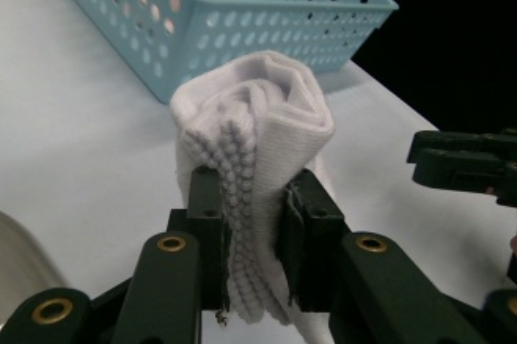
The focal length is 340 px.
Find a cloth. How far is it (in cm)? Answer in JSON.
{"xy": [250, 112], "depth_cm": 9.6}
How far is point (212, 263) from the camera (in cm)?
7.7
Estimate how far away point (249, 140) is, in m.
0.09
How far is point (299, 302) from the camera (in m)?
0.08
